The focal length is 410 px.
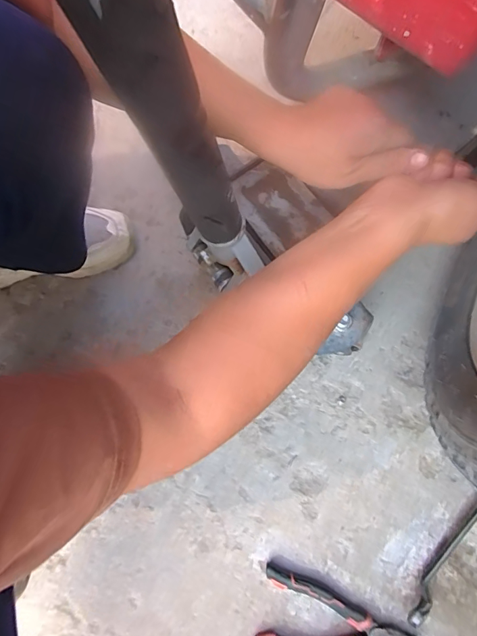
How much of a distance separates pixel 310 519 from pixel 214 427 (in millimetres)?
351

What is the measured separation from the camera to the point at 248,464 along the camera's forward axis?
1.827 feet

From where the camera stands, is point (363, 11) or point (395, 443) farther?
point (395, 443)

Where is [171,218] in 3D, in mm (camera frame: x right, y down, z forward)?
(-105, -159, 658)

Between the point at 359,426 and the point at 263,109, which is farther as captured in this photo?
the point at 359,426

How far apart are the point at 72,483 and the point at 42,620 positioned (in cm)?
46.0

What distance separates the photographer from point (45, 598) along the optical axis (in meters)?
0.529

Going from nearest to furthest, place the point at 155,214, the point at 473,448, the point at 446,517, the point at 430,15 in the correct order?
1. the point at 430,15
2. the point at 473,448
3. the point at 446,517
4. the point at 155,214

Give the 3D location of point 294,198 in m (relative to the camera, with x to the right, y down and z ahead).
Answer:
(0.069, -0.148, 0.504)

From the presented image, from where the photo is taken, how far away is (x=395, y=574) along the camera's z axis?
51.0cm

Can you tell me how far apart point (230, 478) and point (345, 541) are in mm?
164

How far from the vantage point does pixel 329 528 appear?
0.531 m

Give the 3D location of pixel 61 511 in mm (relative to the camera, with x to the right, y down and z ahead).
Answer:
(-82, 90, 201)

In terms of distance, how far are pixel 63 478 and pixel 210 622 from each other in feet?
1.426

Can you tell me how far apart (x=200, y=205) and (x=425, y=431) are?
1.420 feet

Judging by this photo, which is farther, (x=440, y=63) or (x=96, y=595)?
(x=96, y=595)

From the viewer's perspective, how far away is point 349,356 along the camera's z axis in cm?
58.2

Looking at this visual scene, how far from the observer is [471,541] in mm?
512

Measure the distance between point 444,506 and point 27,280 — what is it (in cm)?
65.6

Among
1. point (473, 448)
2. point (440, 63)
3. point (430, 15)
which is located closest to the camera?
point (430, 15)

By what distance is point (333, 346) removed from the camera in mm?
500

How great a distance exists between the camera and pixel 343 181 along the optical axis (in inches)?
13.36

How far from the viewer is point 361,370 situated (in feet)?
1.893
